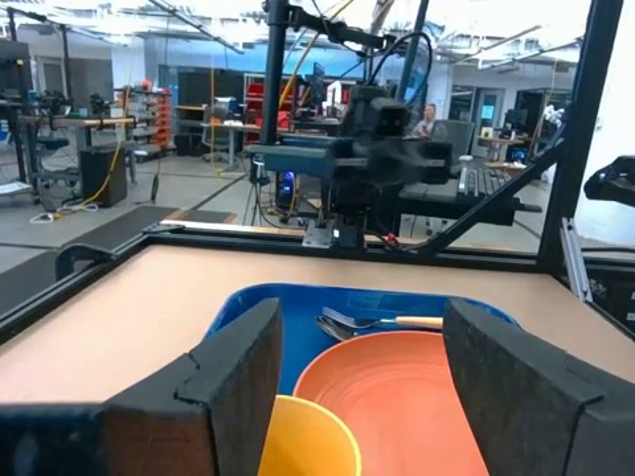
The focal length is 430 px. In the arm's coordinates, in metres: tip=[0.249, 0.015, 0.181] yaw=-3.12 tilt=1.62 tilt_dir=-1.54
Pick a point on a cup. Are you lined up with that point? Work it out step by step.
Cup: at (295, 435)
Going straight down, the gripper lands: below the image
Error right in the image: about -0.020 m
Error up in the image: about 0.129 m
Image right, in the arm's axes = (cos(yaw), sin(yaw)) = (cos(-3.12), sin(-3.12)) = (-1.000, -0.022)
Image up, in the arm's axes = (-sin(yaw), cos(yaw)) = (0.022, -1.000)
Move = error right * image right + error up * image up = -0.020 * (-1.000, -0.022) + 0.129 * (0.022, -1.000) = (0.023, -0.129) m
New position = tip + move = (0.249, 0.015) + (0.023, -0.129) = (0.272, -0.114) m
Distance to move = sqrt(0.023^2 + (-0.129)^2) = 0.131 m
Lined up (within 0.02 m)? 0.131 >= 0.02, so no
